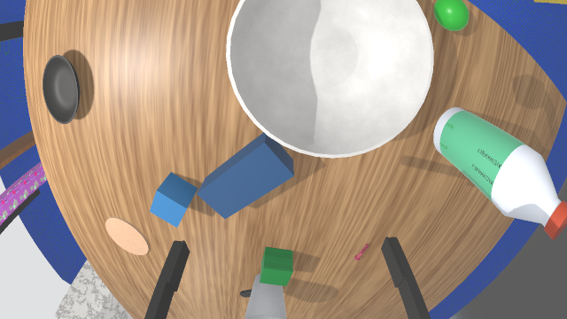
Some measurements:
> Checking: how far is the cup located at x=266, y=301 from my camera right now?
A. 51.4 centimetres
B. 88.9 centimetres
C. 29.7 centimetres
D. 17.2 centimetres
C
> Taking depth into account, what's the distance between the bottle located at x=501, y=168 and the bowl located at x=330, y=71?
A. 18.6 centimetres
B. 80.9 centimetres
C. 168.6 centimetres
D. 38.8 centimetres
A
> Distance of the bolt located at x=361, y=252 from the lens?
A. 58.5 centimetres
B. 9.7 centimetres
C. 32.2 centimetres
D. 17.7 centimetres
C
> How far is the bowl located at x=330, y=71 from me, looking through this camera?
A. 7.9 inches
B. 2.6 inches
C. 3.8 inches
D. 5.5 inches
A
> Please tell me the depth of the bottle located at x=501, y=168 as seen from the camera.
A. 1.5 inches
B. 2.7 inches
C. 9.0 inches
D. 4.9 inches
D
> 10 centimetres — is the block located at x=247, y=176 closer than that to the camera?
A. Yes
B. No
B
